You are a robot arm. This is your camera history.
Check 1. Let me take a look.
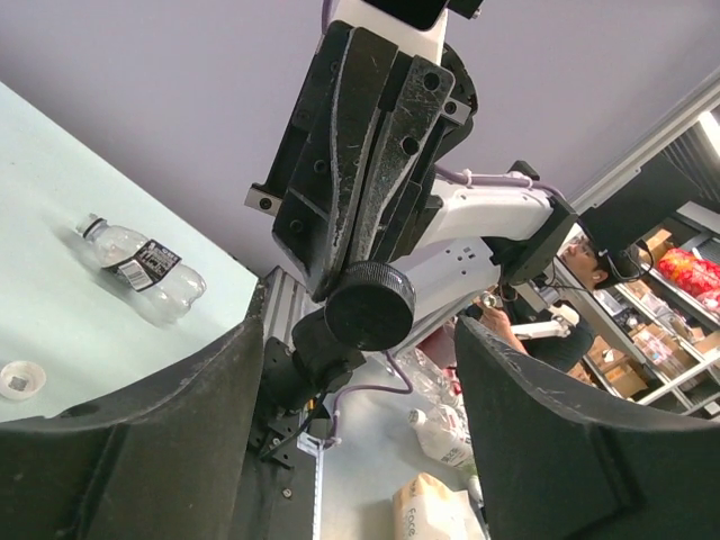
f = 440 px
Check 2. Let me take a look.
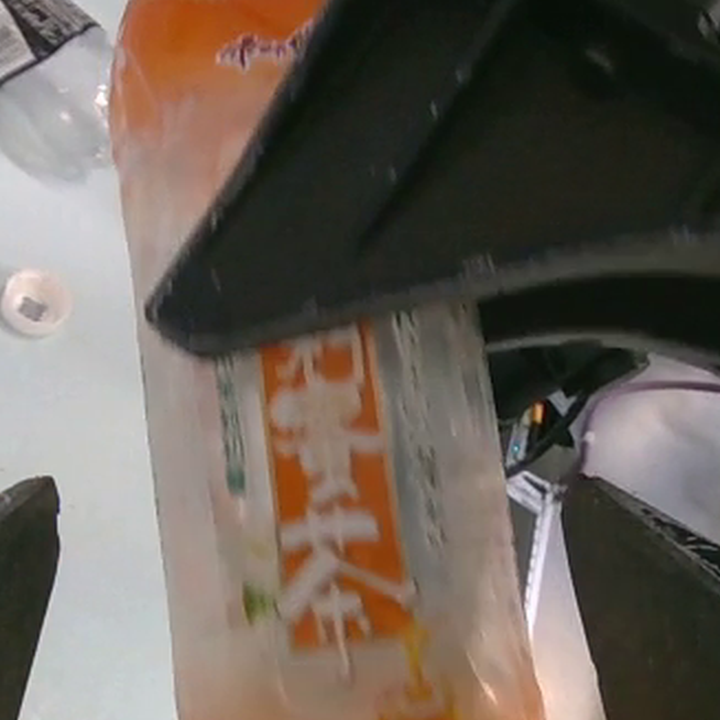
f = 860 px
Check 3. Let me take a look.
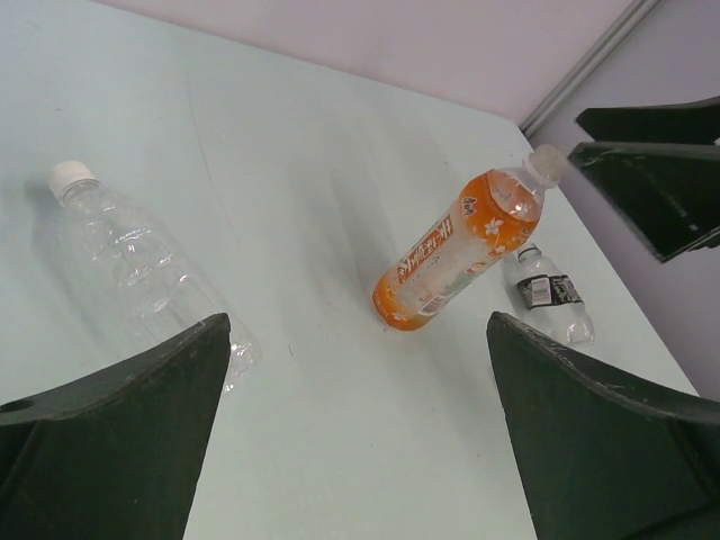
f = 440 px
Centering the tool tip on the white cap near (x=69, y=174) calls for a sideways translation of 21.3 centimeters left.
